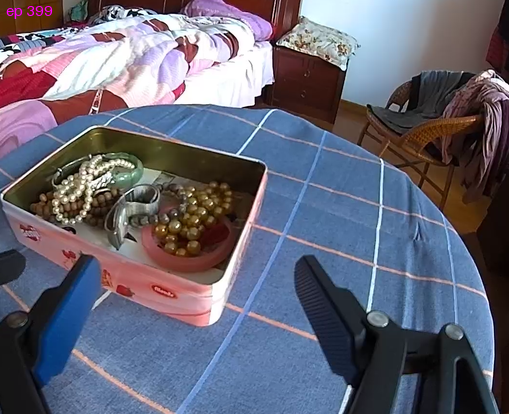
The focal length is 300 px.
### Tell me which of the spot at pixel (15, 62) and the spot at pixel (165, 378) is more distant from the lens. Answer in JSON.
{"value": "spot at pixel (15, 62)"}

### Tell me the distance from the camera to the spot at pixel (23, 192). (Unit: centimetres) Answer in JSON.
{"value_cm": 20.3}

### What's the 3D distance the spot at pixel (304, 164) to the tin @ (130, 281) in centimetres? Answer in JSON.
{"value_cm": 25.3}

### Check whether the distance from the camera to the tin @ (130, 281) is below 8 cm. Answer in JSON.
{"value": false}

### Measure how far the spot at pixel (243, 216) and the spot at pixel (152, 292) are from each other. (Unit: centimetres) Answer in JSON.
{"value_cm": 11.9}

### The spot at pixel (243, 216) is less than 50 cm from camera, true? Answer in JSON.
{"value": true}

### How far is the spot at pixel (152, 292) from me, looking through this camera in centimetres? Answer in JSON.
{"value_cm": 17.3}

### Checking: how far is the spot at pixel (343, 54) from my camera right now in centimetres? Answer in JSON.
{"value_cm": 172.4}

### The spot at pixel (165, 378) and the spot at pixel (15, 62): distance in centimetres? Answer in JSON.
{"value_cm": 97.5}

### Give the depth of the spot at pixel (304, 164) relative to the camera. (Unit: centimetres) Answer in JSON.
{"value_cm": 36.0}

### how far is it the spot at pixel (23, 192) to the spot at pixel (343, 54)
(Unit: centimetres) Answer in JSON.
{"value_cm": 198.9}

